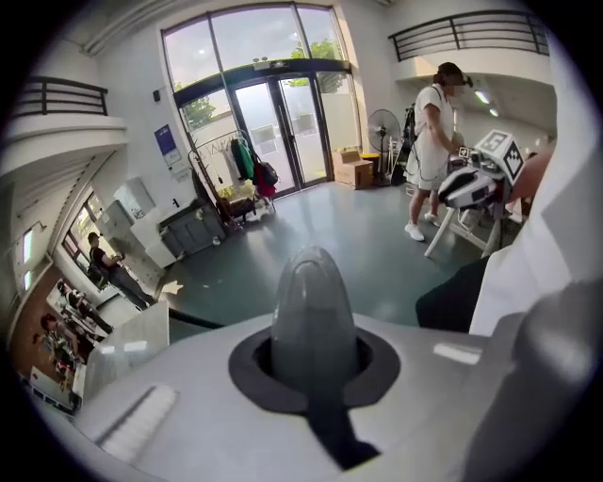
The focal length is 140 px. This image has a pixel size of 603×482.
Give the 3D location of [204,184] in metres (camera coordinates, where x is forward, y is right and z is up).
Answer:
(2.061, -1.713, 0.949)

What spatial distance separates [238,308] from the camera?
1.175m

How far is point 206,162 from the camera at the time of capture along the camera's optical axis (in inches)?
77.49

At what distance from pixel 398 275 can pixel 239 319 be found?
141.8cm

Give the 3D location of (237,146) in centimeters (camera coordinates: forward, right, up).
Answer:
(175.6, -98.1, 138.1)

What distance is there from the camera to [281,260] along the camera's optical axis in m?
1.538

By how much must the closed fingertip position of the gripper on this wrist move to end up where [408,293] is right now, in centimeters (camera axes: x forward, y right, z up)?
(81.9, 80.1, -36.3)

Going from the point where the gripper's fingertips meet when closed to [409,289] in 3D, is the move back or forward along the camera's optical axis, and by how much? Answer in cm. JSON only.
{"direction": "forward", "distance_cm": 84.0}

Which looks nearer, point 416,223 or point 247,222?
point 416,223

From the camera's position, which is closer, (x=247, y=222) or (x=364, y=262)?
(x=364, y=262)

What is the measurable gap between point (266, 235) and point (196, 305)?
1.250 meters

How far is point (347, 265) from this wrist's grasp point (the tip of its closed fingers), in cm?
125.3

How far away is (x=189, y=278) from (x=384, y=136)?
4.026m

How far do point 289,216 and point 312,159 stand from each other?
4.881ft

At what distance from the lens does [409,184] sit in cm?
229.4

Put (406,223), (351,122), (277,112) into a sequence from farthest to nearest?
(351,122) > (277,112) > (406,223)

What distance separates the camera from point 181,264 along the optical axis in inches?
77.69

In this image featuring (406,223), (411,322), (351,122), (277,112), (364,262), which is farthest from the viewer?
(351,122)

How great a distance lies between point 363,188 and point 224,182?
255.2 centimetres

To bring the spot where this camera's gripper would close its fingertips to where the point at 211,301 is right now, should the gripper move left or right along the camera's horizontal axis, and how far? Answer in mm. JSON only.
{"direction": "left", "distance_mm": 996}

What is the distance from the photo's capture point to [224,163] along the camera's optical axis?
2.080 meters

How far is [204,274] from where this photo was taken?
1643mm

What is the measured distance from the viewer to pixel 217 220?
2.069 meters

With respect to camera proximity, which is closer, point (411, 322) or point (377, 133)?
point (411, 322)

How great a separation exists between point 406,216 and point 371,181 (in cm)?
126.6

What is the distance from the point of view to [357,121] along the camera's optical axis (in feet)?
8.207

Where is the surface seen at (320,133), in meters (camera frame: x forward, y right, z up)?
(2.471, 0.325, 2.167)
